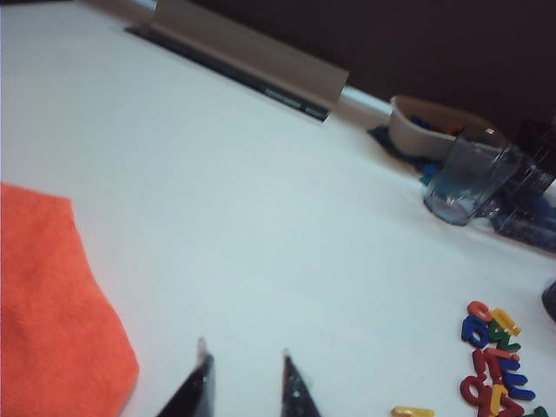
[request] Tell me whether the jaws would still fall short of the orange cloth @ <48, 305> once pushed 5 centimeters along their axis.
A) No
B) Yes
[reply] B) Yes
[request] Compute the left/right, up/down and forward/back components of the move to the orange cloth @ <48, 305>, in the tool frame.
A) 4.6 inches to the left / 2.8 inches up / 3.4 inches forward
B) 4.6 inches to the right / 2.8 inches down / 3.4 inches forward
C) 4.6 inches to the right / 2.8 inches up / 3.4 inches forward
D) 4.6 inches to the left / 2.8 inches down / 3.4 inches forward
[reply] D) 4.6 inches to the left / 2.8 inches down / 3.4 inches forward
